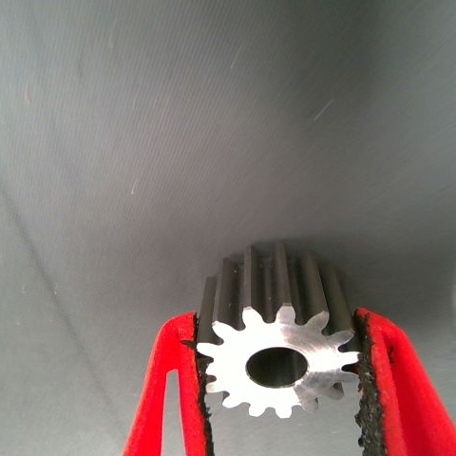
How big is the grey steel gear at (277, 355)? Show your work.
Physical span ≈ 4.3 cm
Opposite edges: (260, 257), (288, 416)
Span in the image = √((288 - 260)² + (416 - 257)²) = 161 px
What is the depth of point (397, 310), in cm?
11.3
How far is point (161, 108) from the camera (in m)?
0.09
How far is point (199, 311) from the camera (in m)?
0.12
